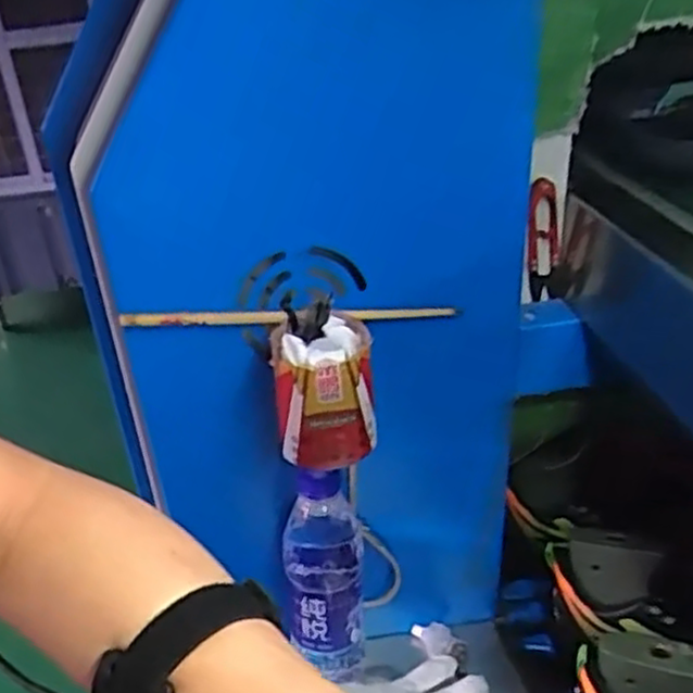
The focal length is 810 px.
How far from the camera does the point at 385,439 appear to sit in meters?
0.637

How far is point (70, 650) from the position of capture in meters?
0.299

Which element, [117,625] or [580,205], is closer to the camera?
[117,625]

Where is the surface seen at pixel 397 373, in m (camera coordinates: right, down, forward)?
(0.036, 0.021, 0.604)

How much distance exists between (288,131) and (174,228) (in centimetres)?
18.0

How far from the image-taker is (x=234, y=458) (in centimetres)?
61.2

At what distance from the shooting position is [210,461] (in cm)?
61.5

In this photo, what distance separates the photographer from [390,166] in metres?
0.675

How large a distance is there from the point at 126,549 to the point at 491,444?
1.308 ft

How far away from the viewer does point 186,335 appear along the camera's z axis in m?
0.553

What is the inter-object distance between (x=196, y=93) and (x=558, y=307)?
355 millimetres

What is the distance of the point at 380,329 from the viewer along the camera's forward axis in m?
0.576

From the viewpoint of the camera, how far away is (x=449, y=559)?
69.4 cm

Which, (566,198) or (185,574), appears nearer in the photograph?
(185,574)

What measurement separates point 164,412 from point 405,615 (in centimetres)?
29.0

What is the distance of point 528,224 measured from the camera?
59.7cm

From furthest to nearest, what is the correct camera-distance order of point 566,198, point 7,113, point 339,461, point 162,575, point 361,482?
1. point 7,113
2. point 361,482
3. point 566,198
4. point 339,461
5. point 162,575

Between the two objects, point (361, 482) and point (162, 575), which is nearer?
point (162, 575)

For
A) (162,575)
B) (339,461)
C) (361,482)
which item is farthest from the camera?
(361,482)

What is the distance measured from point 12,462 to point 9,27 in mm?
2616

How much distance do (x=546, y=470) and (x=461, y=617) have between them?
0.163 m

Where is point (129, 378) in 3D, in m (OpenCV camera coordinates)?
(-0.160, 0.024, 0.585)

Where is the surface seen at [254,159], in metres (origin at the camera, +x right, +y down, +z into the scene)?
(-0.082, -0.161, 0.731)
